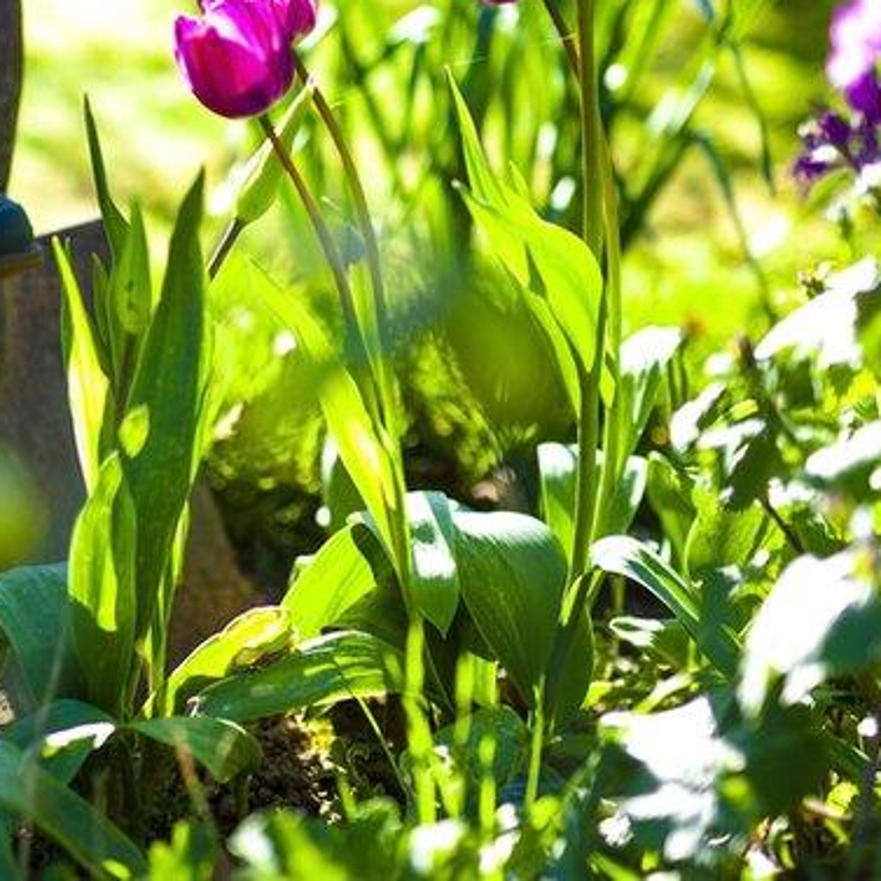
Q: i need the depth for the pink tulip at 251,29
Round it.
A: 5 ft
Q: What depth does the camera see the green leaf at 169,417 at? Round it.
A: 6 ft
